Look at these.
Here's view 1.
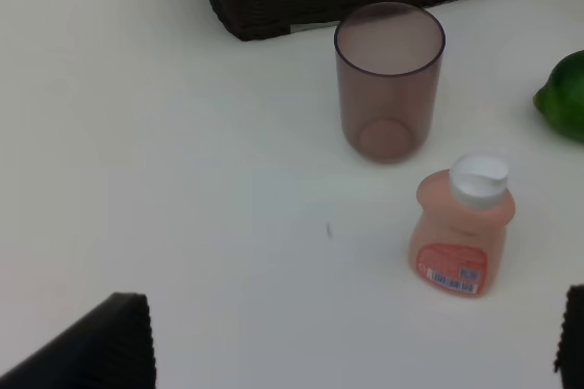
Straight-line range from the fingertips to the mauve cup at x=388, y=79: 261 millimetres.
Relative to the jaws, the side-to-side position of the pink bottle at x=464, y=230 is 63 millimetres to the right.
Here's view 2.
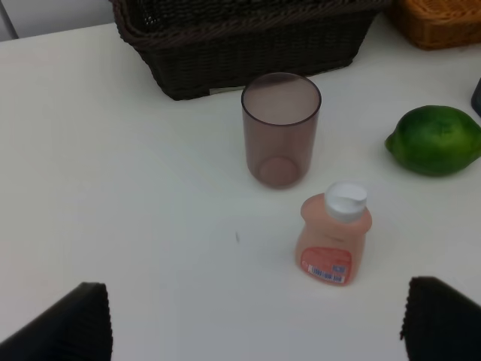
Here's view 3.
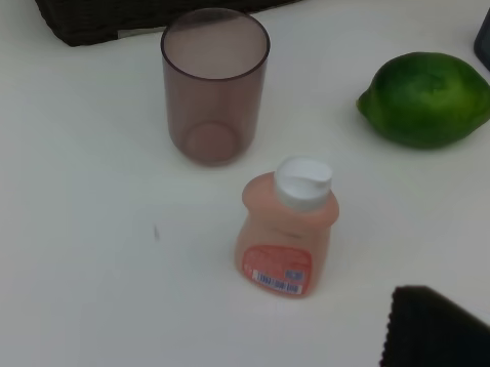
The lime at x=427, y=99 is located 351 millimetres from the end effector's fingertips.
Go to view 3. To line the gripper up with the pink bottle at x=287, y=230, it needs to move 61 millimetres to the right.
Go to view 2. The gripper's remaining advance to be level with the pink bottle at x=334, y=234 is 185 millimetres.
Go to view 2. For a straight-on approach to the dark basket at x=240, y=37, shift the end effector 5 millimetres to the left and 28 millimetres up.
